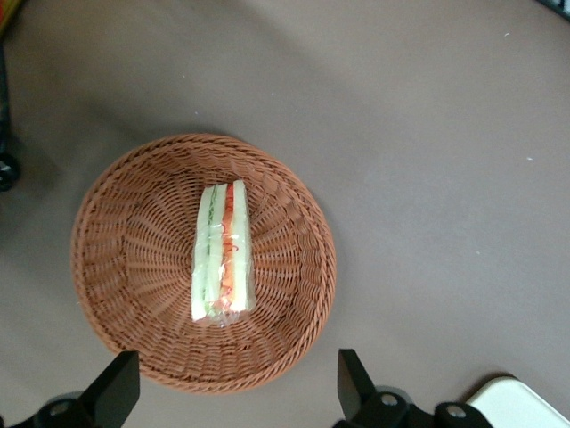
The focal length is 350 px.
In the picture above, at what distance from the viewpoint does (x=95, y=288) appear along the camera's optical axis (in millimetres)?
393

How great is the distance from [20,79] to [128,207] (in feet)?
0.645

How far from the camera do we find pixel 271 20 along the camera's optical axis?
14.95 inches

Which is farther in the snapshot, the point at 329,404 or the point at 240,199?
the point at 329,404

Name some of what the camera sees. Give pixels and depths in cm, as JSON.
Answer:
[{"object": "sandwich", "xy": [223, 252], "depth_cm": 32.1}]

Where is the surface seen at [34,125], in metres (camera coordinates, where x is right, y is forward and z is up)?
(-0.304, 0.412, 0.112)

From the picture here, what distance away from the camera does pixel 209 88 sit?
394 millimetres

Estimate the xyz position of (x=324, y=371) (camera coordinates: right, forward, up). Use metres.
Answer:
(0.048, 0.443, -0.197)

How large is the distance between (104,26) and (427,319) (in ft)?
1.683

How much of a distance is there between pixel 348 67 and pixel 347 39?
0.029 metres

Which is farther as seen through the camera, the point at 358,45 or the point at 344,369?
the point at 358,45

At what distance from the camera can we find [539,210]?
0.397m

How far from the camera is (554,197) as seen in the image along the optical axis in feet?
1.292

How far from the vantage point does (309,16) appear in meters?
0.377

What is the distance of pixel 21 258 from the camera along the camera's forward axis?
0.440m

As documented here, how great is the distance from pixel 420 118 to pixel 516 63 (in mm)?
114

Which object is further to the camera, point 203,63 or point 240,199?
point 203,63

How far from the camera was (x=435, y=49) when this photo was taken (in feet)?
1.232
